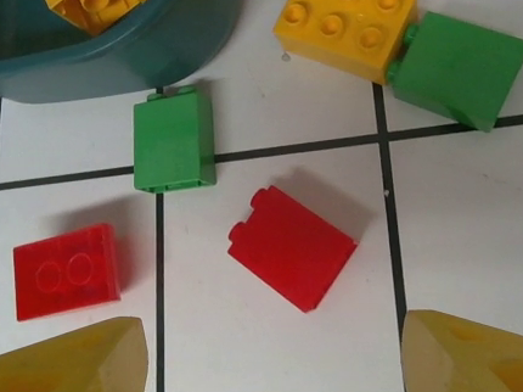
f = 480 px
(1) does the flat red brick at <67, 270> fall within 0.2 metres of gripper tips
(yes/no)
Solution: Yes
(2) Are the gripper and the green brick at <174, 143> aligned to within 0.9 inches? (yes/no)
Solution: No
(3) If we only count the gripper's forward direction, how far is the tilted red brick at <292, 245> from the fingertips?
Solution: Still 8 centimetres.
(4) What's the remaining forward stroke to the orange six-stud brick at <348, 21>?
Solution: Looks like 12 centimetres.
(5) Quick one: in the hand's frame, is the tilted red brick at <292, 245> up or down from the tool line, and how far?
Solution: You'd move 3 centimetres down.
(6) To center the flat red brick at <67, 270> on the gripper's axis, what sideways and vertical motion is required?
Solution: The gripper should go 8 centimetres left and 6 centimetres down.
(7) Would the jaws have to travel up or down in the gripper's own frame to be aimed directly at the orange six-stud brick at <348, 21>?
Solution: Go up.
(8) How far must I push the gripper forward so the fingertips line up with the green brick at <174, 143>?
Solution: Roughly 12 centimetres ahead of the tips.
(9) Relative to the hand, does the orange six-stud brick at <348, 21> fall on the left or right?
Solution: Confirmed: right.
